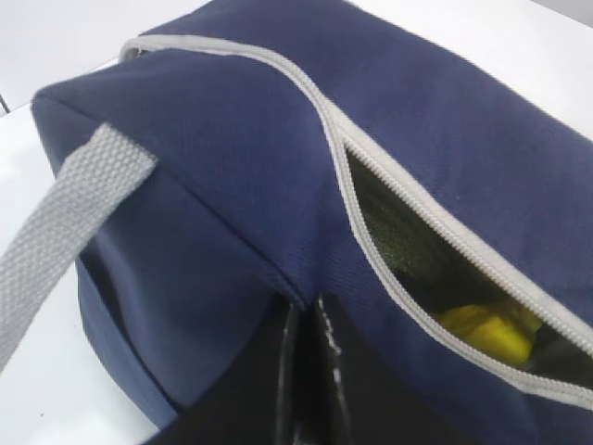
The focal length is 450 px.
Tell me the distance between the spot at pixel (x=470, y=375) and the lunch bag @ (x=233, y=167). About 79 millimetres.
how far past the spot at pixel (x=308, y=253) is the spot at pixel (x=19, y=429), depth-wise My estimate is 145 millimetres.
Guess how far the lunch bag @ (x=233, y=167) is from the lens. Approximately 101 millimetres.
depth of the spot at pixel (x=358, y=389) Close to 74 millimetres.
Is the spot at pixel (x=470, y=375) more distant from the camera than 70 millimetres? yes
Between the spot at pixel (x=308, y=253) and the spot at pixel (x=539, y=411), what's the distance? Best guess: 74 millimetres.
